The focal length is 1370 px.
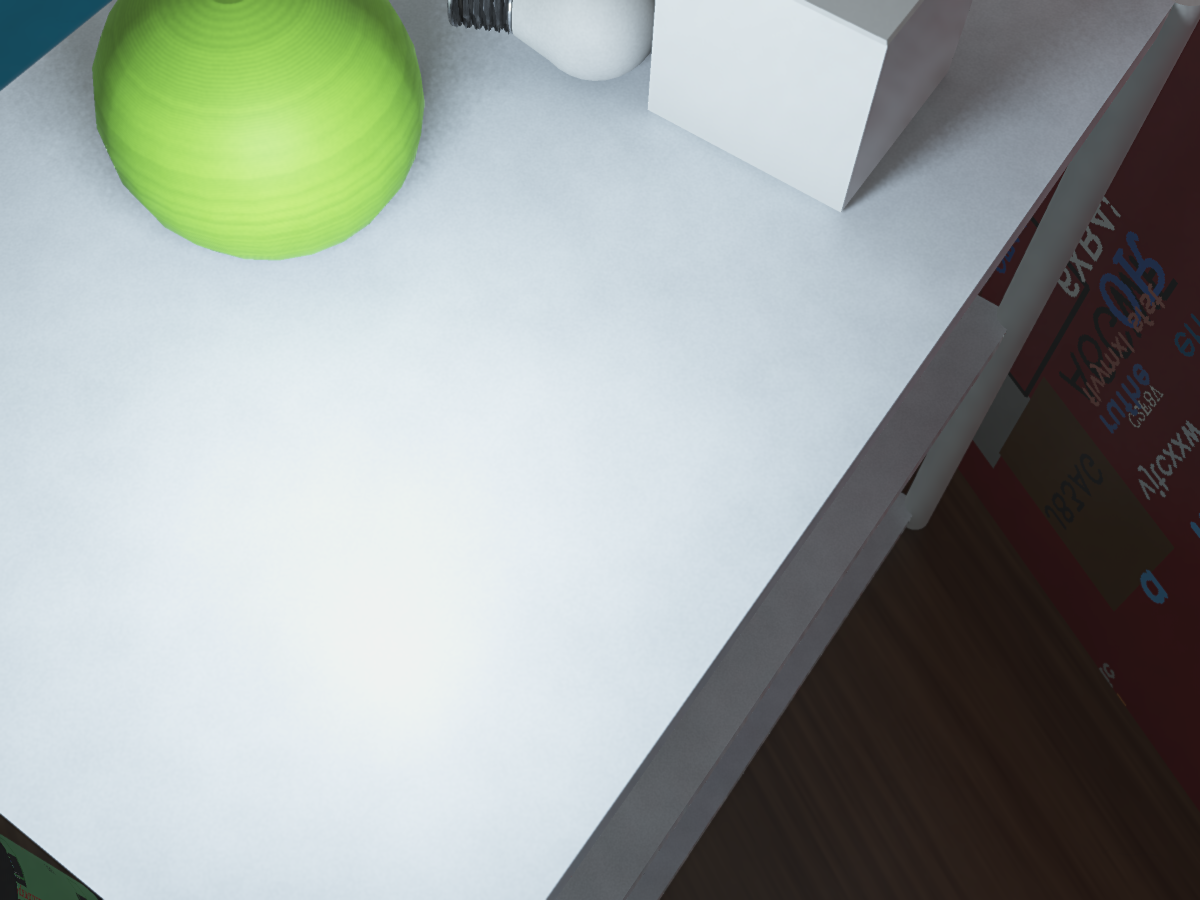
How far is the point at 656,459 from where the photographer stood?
1.023 ft

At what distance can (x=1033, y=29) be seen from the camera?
0.378 meters

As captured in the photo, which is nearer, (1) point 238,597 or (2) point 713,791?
(1) point 238,597

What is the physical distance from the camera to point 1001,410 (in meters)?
0.644

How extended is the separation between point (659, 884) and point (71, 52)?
40.6cm

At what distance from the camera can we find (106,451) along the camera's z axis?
310 mm

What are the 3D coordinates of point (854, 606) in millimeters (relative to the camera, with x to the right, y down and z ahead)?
(125, 77, 669)

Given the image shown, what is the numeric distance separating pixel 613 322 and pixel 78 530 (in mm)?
131

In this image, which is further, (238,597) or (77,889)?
(77,889)

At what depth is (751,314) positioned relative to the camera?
33.1 cm

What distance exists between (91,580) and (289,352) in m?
0.069

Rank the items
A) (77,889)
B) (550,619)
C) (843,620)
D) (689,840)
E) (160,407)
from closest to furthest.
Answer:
(550,619), (160,407), (77,889), (689,840), (843,620)

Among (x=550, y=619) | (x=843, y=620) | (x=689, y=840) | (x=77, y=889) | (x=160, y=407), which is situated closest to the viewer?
(x=550, y=619)

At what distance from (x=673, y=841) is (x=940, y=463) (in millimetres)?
209

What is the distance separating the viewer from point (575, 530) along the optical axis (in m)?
0.303

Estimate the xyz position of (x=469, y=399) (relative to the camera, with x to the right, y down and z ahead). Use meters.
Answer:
(-0.030, -0.012, 0.318)

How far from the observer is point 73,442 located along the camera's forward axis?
1.020ft

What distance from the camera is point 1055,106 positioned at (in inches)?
14.36

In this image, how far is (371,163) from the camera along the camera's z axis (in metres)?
0.300

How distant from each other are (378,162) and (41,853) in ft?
1.435

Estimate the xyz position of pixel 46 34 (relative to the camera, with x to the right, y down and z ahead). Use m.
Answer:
(-0.686, -0.515, 1.694)

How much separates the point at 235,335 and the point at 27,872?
0.827 ft
